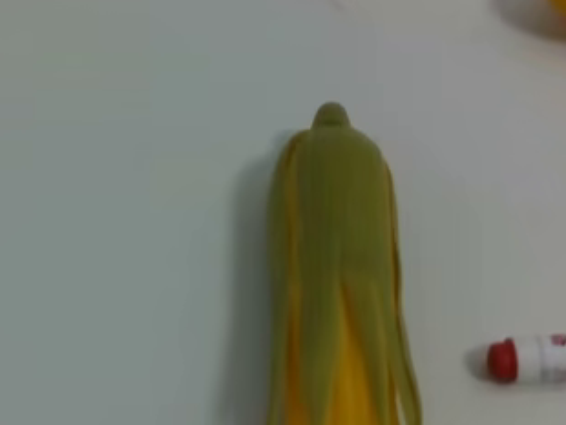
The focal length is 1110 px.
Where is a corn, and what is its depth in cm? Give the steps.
Position in the image: (336, 369)
Edge pixels: (270, 357), (406, 339)
Span in pixels = √((406 - 270)² + (357 - 339)²) = 137 px
True span ≈ 4.6 cm
Depth = focal length × true span / span in pixels = 1110 × 4.6 / 137 = 37.3 cm
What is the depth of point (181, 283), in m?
0.43
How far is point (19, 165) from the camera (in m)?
0.48
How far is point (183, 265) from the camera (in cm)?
44.0
